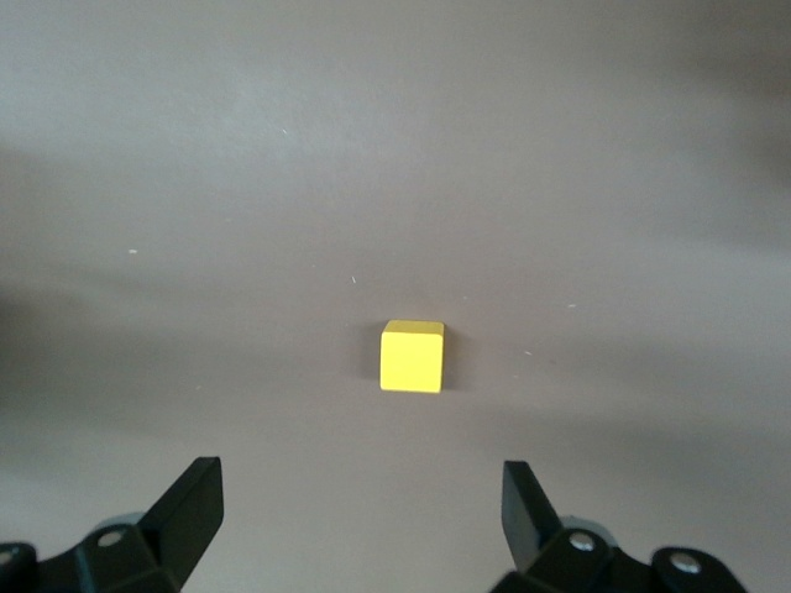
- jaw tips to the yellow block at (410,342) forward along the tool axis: 9.1 in
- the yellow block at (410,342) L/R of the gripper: Right
